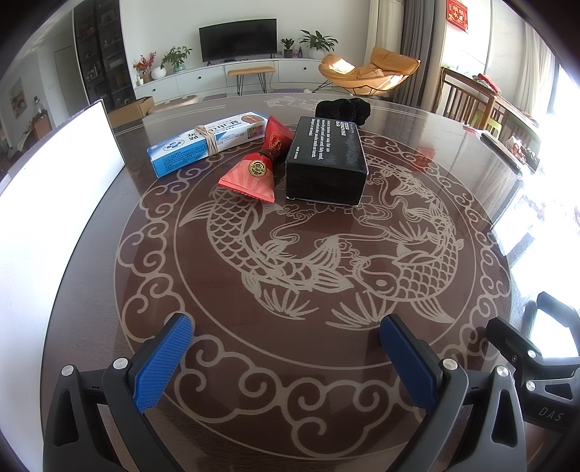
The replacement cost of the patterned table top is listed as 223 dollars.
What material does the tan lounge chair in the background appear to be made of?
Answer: Leather
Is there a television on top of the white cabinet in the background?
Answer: Yes, a television stands on top of the white cabinet.
What depth would a depth sensor at the camera report for the table at pixel (435, 225)?
Answer: 15.1 centimeters
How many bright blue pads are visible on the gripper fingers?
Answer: Two blue pads
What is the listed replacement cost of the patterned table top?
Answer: The listed replacement cost is 223 dollars.
